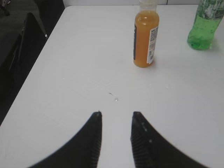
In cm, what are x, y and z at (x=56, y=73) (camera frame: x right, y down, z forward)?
(-15.1, -1.5, 46.3)

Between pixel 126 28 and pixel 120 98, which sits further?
pixel 126 28

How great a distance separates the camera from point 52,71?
1.540ft

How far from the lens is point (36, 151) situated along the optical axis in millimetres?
338

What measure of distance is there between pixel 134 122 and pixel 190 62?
399 millimetres

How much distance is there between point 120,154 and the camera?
323 mm

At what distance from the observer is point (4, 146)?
0.349m

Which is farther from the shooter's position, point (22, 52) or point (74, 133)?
point (22, 52)

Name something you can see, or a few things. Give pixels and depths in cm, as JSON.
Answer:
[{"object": "orange juice bottle", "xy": [145, 38], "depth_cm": 37.0}, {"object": "green bottle", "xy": [205, 24], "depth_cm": 41.3}]

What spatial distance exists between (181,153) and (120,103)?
1.049 feet

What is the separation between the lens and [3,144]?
0.352 meters

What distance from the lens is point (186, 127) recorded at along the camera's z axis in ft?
1.132

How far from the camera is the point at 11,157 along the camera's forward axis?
334mm

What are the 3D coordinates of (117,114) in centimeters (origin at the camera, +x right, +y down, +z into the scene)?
(1.0, 7.7, 37.5)

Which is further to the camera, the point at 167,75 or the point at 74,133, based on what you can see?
the point at 167,75

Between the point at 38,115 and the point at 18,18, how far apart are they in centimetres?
182.8

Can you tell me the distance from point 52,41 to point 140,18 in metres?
0.318

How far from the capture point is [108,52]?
498 mm
